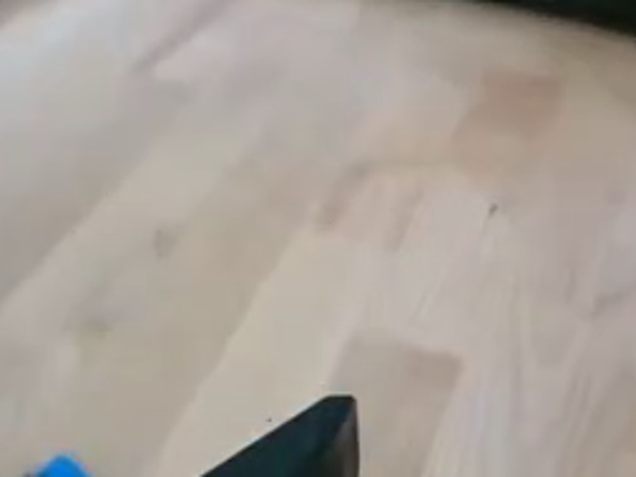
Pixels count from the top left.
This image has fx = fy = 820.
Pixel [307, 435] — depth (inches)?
Around 3.6 in.
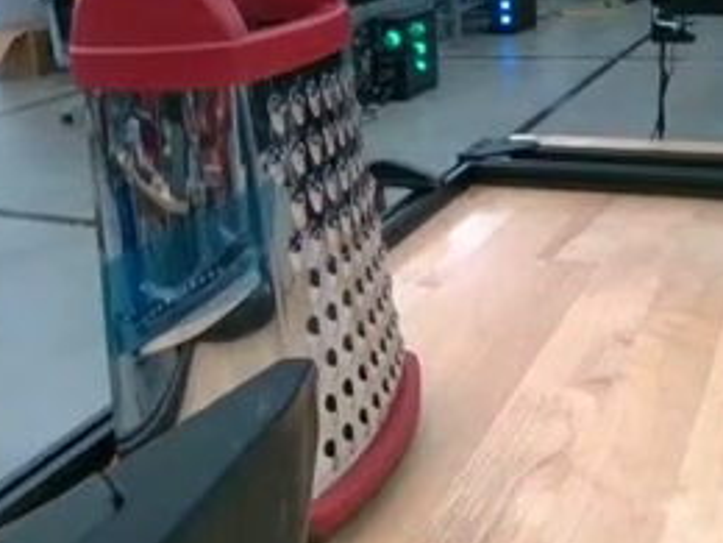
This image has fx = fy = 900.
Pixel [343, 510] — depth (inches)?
Around 14.5 in.
